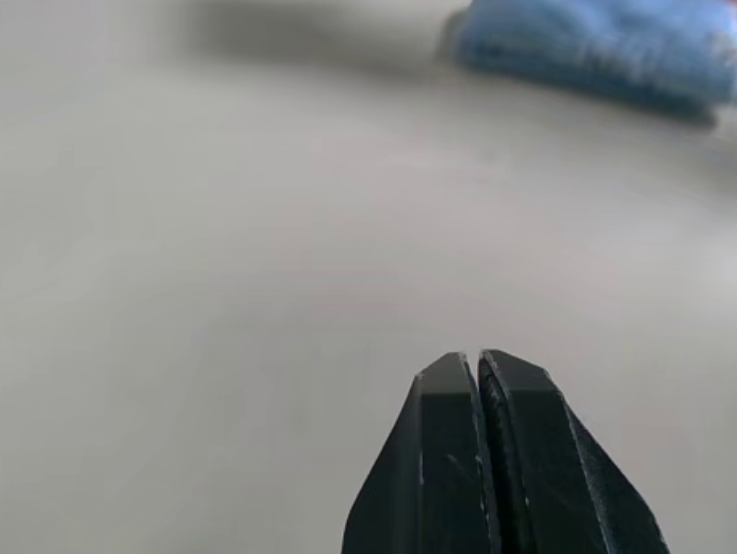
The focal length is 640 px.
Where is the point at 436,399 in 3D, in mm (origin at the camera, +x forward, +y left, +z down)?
(75, -8, 15)

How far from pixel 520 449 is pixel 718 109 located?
36.0cm

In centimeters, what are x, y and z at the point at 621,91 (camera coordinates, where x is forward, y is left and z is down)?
(35.4, -14.2, -10.5)

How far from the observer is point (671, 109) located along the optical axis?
35.1cm

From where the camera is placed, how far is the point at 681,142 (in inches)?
12.48

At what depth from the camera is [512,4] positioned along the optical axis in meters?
0.372

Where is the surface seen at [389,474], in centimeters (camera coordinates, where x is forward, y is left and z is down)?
(6.7, -0.2, 2.1)

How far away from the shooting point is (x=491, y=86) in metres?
0.351

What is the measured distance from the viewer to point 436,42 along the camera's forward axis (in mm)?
397

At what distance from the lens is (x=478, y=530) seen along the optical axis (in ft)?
0.193

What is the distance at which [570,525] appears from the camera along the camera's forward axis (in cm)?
5.9

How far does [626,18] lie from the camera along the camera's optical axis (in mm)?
364

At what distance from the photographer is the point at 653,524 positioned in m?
0.061
